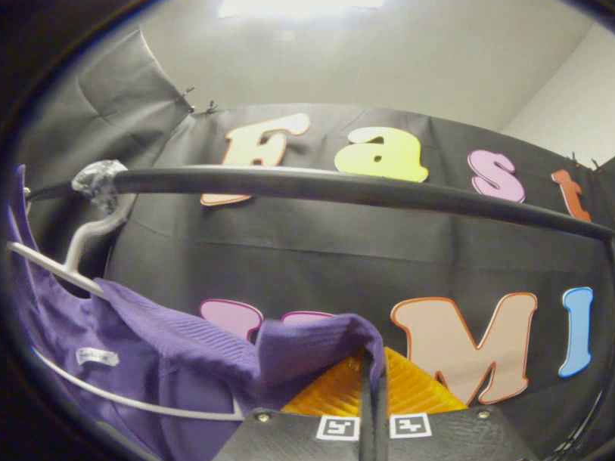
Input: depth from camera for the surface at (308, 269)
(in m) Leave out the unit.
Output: 0.437
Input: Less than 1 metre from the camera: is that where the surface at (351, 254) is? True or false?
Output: True
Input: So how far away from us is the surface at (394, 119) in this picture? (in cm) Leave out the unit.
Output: 68.9
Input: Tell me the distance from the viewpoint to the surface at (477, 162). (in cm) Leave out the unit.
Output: 56.3
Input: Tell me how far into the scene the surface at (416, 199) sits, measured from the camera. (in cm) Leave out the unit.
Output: 11.1
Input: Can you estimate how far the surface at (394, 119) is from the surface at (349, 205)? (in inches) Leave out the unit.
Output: 17.7
